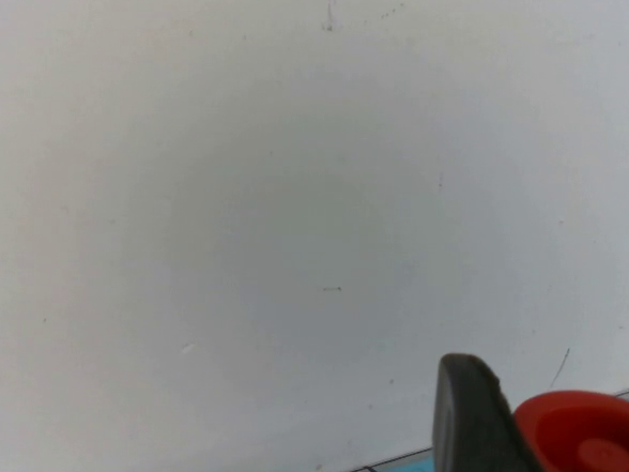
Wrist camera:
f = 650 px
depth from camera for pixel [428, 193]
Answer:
0.304 m
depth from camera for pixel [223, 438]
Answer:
0.314 m
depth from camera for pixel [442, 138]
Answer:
0.296 m
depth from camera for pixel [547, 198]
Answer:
0.333 m
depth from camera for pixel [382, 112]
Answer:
0.280 m
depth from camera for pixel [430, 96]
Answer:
0.286 m
